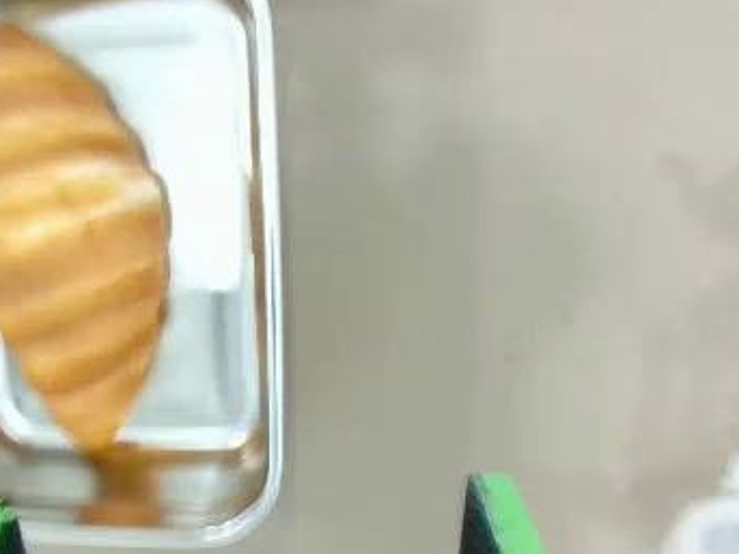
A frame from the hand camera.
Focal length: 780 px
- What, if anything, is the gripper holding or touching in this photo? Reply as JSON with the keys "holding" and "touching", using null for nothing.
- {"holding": null, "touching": null}
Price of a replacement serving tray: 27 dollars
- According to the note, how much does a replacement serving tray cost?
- 27 dollars
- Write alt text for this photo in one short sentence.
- A croissant-like item rests in a shiny tray on a grey-beige surface, seen from above.
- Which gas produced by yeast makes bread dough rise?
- Carbon dioxide makes bread dough rise.
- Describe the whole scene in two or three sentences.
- A shiny, open tray with rounded corners sits at the left on a plain grey-beige surface, and a golden-brown, ridged item that looks like a croissant lies in it. Green-tipped gripper fingers poke in at the bottom edge. A blurry white object is partly visible in the bottom right corner.
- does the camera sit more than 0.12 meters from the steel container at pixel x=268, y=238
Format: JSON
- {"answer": true}
